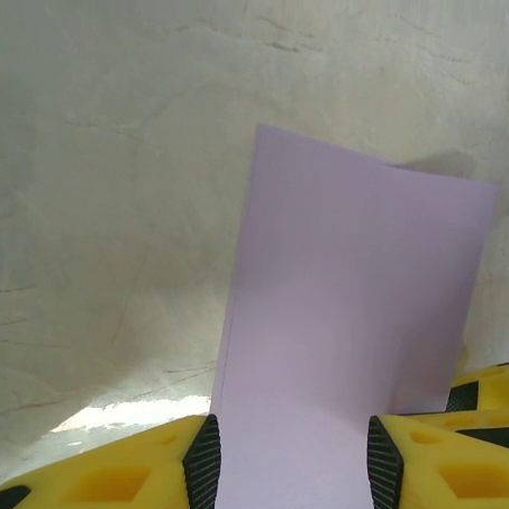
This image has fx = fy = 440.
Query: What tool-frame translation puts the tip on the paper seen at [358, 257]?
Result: right: 21 millimeters / up: 15 millimeters / forward: 60 millimeters
